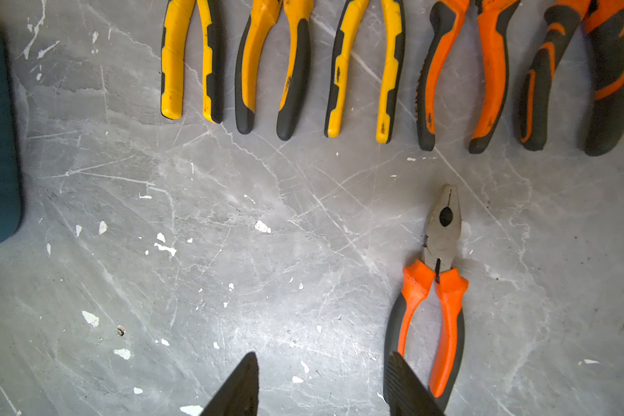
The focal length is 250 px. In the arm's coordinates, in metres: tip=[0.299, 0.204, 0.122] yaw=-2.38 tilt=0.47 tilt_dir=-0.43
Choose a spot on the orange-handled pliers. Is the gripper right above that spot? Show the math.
Orange-handled pliers: at (427, 271)
Spot straight below the gripper: (343, 285)
Gap right in the picture ≈ 0.060 m
Gap up in the picture ≈ 0.017 m
Picture right, in the arm's axes = (cos(yaw), sin(yaw)) = (cos(-2.38), sin(-2.38)) = (-0.724, -0.690)
Picture up, in the arm's axes = (-sin(yaw), cos(yaw)) = (0.690, -0.724)
Move = gap right * picture right + gap up * picture up = 0.060 * (-0.724, -0.690) + 0.017 * (0.690, -0.724) = (-0.032, -0.054) m
New position = tip + move = (0.299, 0.204) + (-0.032, -0.054) = (0.267, 0.150) m
Length of the move = sqrt((-0.032)^2 + (-0.054)^2) = 0.063 m
Lined up (within 0.02 m)? 0.063 >= 0.02, so no
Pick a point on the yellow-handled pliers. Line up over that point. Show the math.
Yellow-handled pliers: at (177, 38)
Spot straight below the gripper: (343, 285)
Gap right in the picture ≈ -0.141 m
Gap up in the picture ≈ 0.193 m
Picture right, in the arm's axes = (cos(yaw), sin(yaw)) = (cos(-2.38), sin(-2.38)) = (-0.724, -0.690)
Picture up, in the arm's axes = (-sin(yaw), cos(yaw)) = (0.690, -0.724)
Move = gap right * picture right + gap up * picture up = -0.141 * (-0.724, -0.690) + 0.193 * (0.690, -0.724) = (0.235, -0.042) m
New position = tip + move = (0.299, 0.204) + (0.235, -0.042) = (0.534, 0.162) m
Length of the move = sqrt(0.235^2 + (-0.042)^2) = 0.239 m
Lined up before moving (within 0.02 m)? 0.239 >= 0.02, so no
